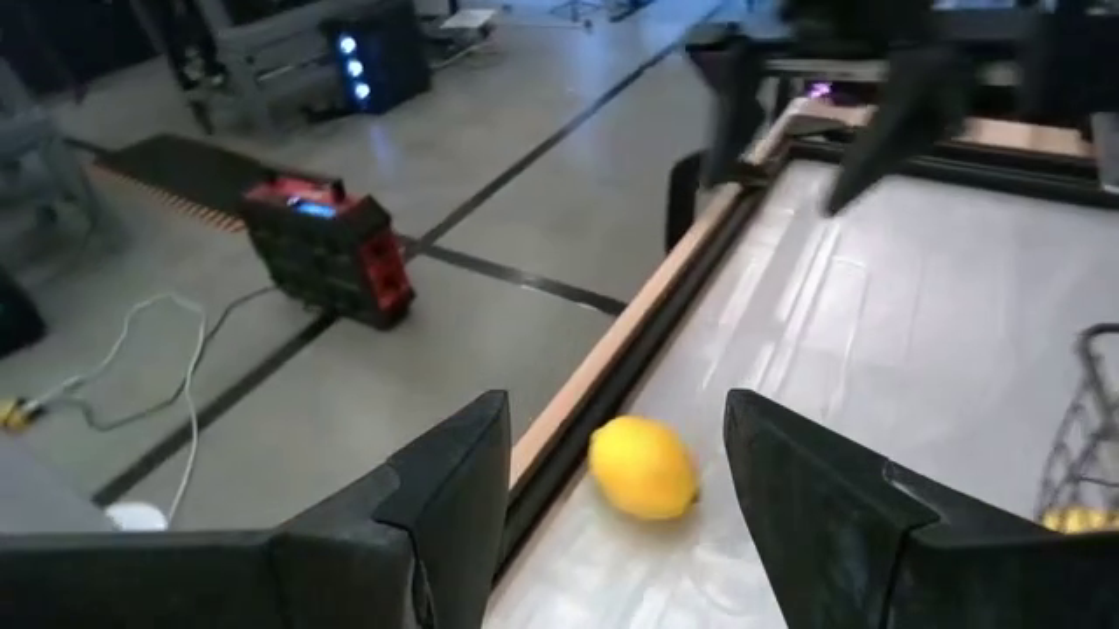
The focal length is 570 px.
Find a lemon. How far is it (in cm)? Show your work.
Position in the image: (642, 470)
Endpoints: (590, 467), (693, 467)
Size in pixels = 693 - 590 = 103 px
Real size ≈ 5.8 cm
Distance = focal length · real size / size in pixels = 570 · 5.8 / 103 = 32.1 cm
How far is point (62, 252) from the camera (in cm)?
228.3
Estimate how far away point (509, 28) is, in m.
4.285
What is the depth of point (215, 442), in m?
1.490
